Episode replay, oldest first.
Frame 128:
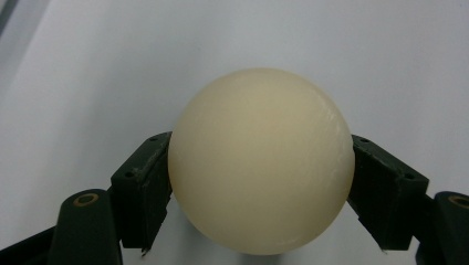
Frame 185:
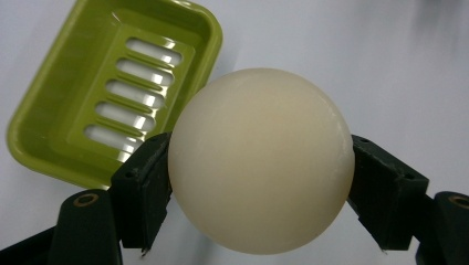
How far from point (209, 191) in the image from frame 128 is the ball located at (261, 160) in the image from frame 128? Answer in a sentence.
From the ball located at (261, 160) in the image from frame 128 to point (209, 191) in the image from frame 128 it is 1.9 centimetres.
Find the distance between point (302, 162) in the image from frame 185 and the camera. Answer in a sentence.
Point (302, 162) in the image from frame 185 sits 7.5 centimetres from the camera.
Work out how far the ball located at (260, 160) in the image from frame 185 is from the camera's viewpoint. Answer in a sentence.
Along the camera's viewing axis, the ball located at (260, 160) in the image from frame 185 is 7.5 centimetres out.
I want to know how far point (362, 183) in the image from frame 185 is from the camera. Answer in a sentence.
Along the camera's viewing axis, point (362, 183) in the image from frame 185 is 8.1 centimetres out.
